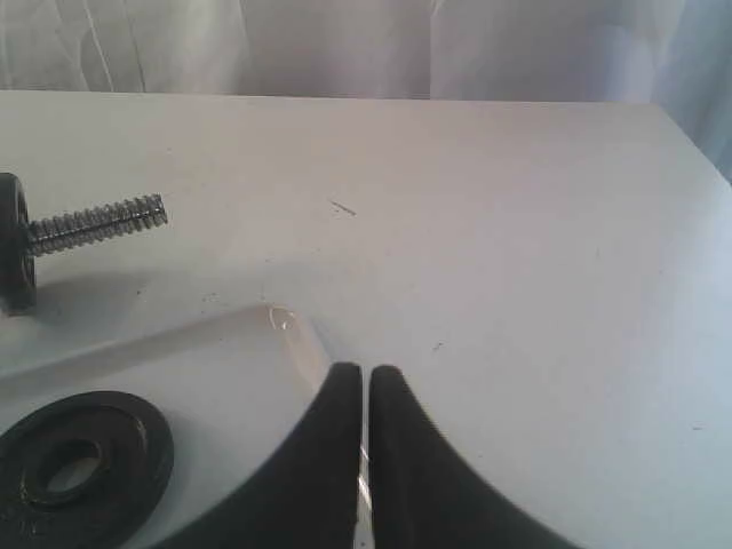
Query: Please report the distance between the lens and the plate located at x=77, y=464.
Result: 11.0 in
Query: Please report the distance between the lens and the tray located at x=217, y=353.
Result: 13.5 in
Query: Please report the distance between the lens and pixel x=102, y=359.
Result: 13.6 in
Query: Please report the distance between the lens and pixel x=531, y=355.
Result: 12.9 in
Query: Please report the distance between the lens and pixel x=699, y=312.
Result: 13.9 in
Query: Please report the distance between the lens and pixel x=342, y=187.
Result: 19.7 in
